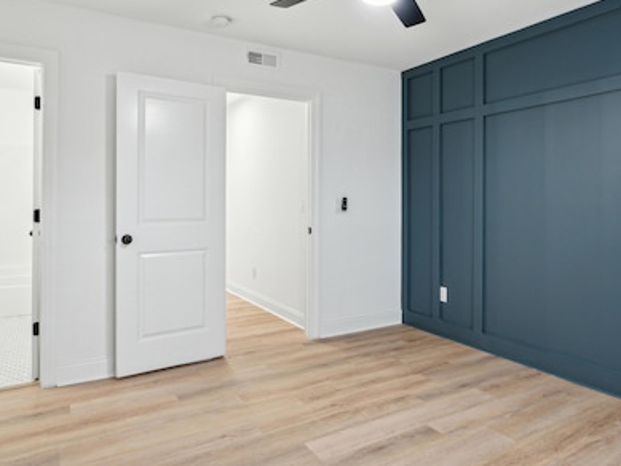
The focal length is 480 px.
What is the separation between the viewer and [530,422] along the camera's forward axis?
254 cm

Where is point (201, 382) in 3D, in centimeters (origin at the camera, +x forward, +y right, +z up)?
(325, -69, -96)

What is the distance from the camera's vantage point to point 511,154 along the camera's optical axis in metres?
3.44

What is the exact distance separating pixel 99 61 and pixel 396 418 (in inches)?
115

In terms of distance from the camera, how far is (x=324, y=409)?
2.79 m

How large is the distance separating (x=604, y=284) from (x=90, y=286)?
3309 mm

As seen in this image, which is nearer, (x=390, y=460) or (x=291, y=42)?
(x=390, y=460)

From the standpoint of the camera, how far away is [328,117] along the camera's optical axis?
162 inches

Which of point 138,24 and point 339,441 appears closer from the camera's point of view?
point 339,441

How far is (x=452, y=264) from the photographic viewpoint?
4039mm

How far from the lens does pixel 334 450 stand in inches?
92.1

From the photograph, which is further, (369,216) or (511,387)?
(369,216)

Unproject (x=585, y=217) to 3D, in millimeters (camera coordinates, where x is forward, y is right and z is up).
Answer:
(2987, 1788, 99)

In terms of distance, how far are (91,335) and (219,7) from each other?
230 cm

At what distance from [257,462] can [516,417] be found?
55.0 inches

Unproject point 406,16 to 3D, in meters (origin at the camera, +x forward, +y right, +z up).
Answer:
(2.34, 0.49, 1.09)

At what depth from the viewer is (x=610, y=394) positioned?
283 centimetres

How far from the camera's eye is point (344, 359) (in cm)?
362

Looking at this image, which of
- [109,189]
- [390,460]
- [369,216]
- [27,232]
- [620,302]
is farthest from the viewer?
[27,232]

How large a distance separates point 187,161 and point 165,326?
1162mm

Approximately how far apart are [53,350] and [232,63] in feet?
7.63

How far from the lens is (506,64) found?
3438 millimetres

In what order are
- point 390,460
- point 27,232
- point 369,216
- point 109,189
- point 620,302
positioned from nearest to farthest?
1. point 390,460
2. point 620,302
3. point 109,189
4. point 369,216
5. point 27,232
